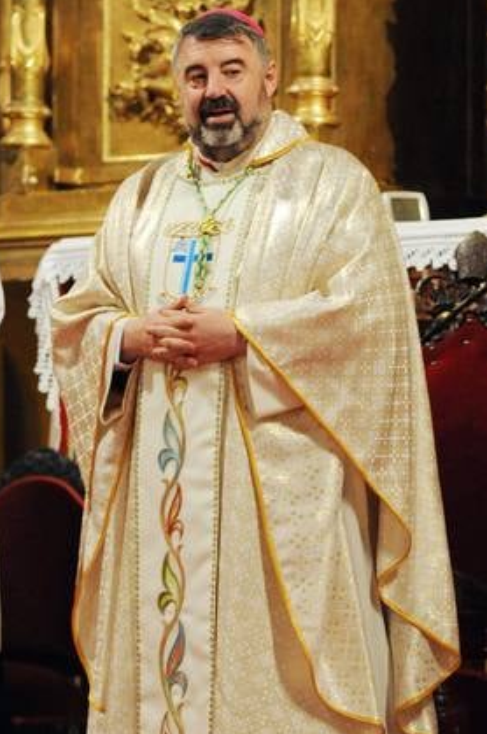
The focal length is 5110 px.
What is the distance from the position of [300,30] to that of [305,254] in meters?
6.21

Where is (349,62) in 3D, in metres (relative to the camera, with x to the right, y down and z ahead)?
(0.37, -1.06, 17.74)

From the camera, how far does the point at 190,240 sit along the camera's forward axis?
37.5 feet

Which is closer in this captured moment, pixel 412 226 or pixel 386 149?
pixel 412 226

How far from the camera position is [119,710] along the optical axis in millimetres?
11215

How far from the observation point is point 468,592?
11986mm

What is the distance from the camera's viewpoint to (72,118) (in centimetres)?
1816

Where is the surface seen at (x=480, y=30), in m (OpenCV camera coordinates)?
(0.86, -1.22, 18.63)

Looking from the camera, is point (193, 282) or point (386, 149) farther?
point (386, 149)

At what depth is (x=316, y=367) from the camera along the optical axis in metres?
11.0

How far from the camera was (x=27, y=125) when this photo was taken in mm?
18059

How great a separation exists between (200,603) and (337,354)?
0.61m

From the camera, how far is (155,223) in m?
11.6

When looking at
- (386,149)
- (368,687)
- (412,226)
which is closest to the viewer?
(368,687)

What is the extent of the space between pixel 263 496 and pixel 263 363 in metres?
0.29

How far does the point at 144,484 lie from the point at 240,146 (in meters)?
0.82

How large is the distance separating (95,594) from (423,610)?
3.11 feet

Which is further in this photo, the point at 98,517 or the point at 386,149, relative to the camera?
the point at 386,149

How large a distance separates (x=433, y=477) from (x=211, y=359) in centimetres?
57

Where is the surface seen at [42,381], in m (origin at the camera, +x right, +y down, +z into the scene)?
(-0.57, 0.04, 14.60)

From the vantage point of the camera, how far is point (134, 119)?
18.0m

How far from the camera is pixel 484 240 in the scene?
42.1 feet

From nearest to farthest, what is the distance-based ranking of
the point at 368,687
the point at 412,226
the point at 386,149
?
the point at 368,687 < the point at 412,226 < the point at 386,149
